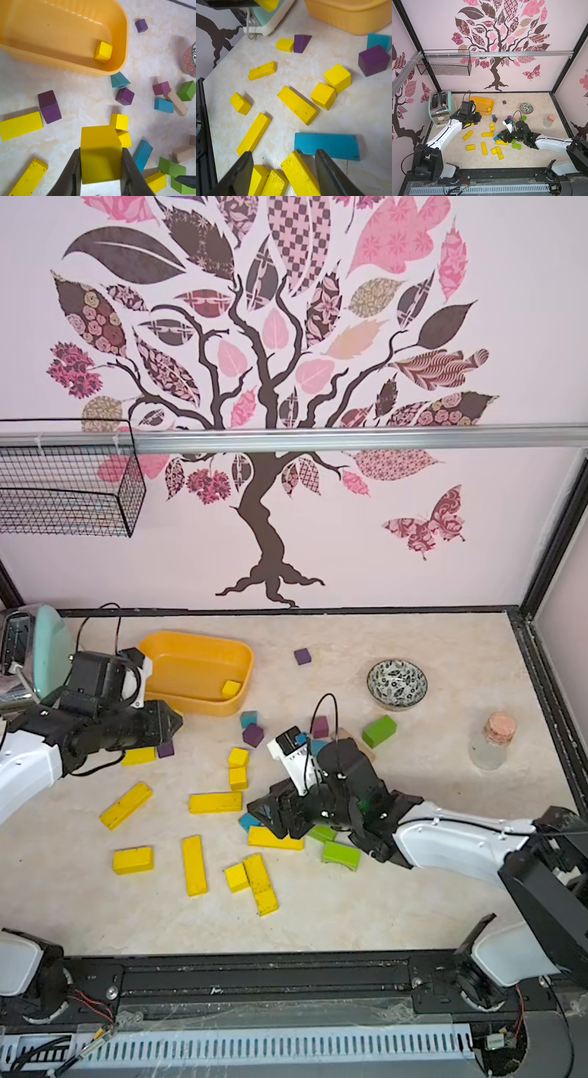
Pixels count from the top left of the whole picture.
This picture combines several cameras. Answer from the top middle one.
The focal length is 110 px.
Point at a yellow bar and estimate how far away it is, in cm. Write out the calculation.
Pixel: (300, 175)
Edge pixels: (290, 183), (310, 171)
Apparent size = √((310 - 290)² + (183 - 171)²) = 23 px
Real size ≈ 3.3 cm
Distance = focal length × real size / apparent size = 110 × 3.3 / 23 = 15.8 cm
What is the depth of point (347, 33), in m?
0.246
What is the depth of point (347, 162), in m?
0.152
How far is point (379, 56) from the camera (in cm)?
16.4
